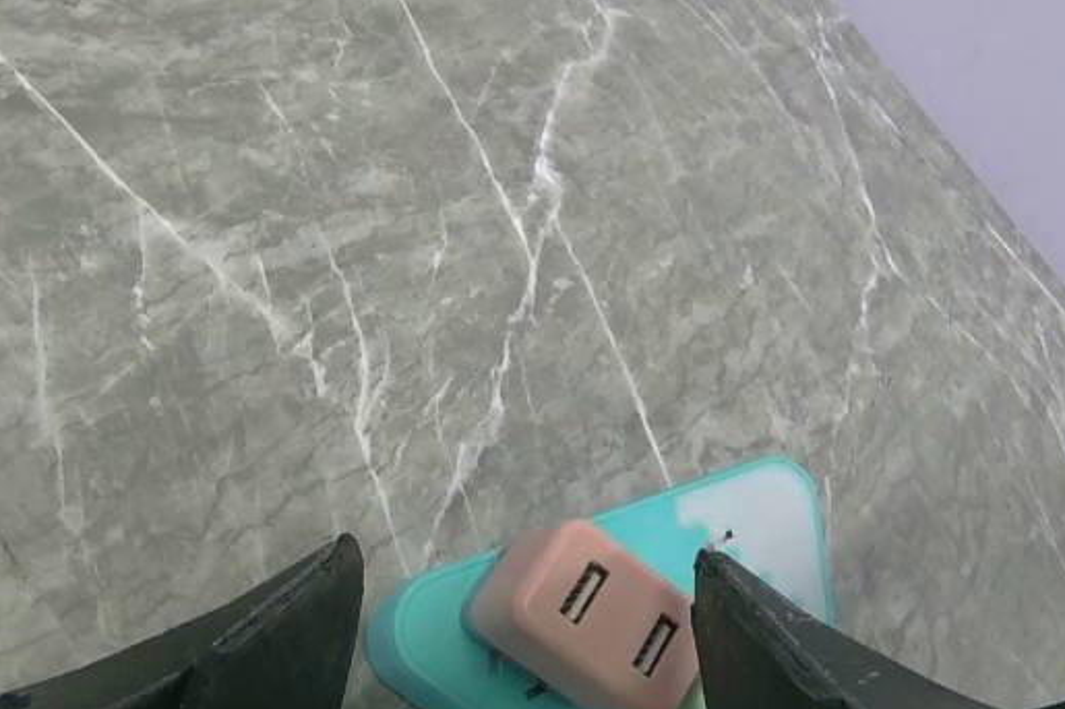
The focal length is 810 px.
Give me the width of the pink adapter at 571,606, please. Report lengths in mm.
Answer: Maybe 47 millimeters.
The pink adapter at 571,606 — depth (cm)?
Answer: I'd say 15.5 centimeters.
